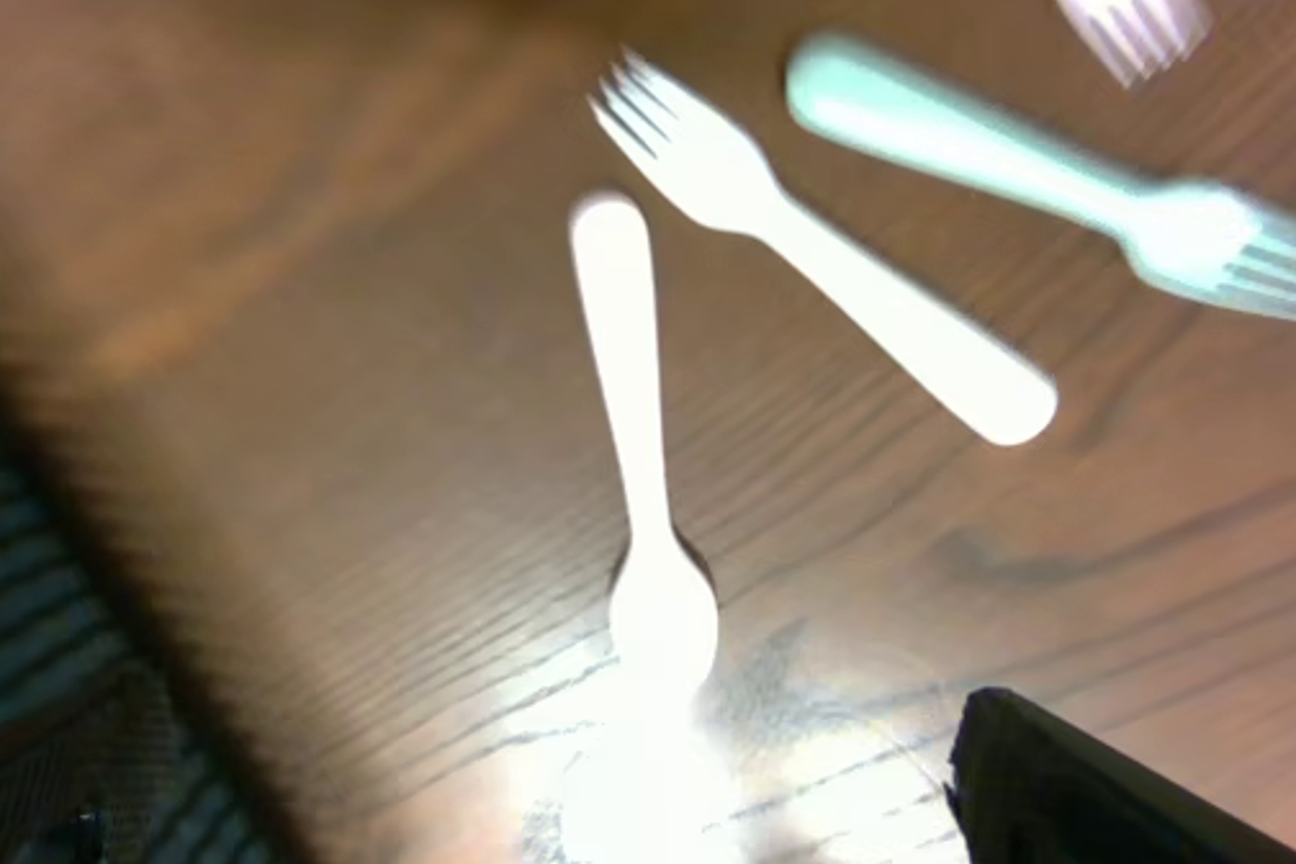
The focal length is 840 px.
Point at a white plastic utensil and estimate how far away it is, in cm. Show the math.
Location: (685, 145)
Endpoints: (605, 84), (1038, 433)
Apparent size = sqrt((1038 - 605)**2 + (433 - 84)**2) = 556 px
Physical size ~ 16.7 cm
Depth = focal length * physical size / apparent size = 840 * 16.7 / 556 = 25.2 cm
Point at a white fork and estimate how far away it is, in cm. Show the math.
Location: (1137, 19)
Endpoints: (1078, 33), (1204, 33)
Apparent size = 1204 - 1078 = 126 px
Physical size ~ 3.4 cm
Depth = focal length * physical size / apparent size = 840 * 3.4 / 126 = 22.7 cm
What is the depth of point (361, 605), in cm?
28.0
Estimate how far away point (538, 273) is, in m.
0.256
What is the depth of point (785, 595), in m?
0.267
